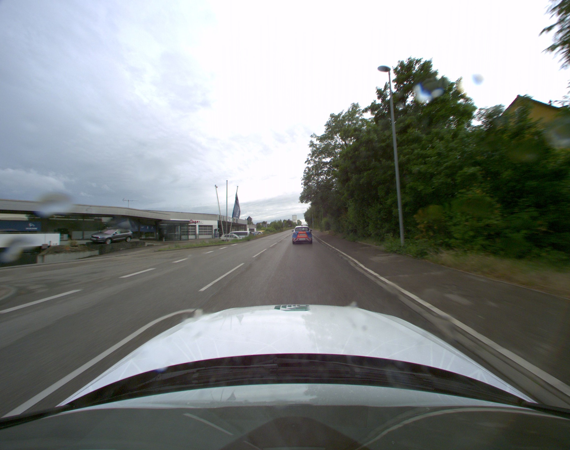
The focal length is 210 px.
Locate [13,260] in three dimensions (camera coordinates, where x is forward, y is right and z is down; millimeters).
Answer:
(21485, -27786, 3602)

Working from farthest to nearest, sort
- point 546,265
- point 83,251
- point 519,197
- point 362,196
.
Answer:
point 83,251
point 362,196
point 519,197
point 546,265

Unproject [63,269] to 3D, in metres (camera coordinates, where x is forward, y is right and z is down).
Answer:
(10.02, -10.59, 2.12)

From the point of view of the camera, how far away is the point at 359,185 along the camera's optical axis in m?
13.1

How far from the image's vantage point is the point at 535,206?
7.82 metres

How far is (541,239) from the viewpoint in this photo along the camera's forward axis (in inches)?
264

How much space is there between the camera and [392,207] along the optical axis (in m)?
11.0

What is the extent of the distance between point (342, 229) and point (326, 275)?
1690 cm

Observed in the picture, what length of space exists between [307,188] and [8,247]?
3013 cm

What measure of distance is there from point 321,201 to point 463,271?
1873 centimetres

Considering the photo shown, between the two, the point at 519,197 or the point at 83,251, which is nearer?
the point at 519,197

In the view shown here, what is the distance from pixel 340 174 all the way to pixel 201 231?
135 ft

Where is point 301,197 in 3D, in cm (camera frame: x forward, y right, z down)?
(2348, 136, -281)

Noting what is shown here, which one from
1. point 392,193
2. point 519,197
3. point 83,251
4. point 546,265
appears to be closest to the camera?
point 546,265

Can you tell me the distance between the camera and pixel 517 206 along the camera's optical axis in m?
7.68

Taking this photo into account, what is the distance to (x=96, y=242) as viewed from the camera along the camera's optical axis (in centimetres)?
2294

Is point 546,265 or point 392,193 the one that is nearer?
point 546,265

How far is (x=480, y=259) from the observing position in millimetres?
5686

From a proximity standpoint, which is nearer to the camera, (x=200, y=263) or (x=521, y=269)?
(x=521, y=269)

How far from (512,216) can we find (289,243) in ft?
45.4

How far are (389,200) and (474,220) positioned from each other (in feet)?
12.5

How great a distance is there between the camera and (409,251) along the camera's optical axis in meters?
8.79

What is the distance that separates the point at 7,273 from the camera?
9.60 meters
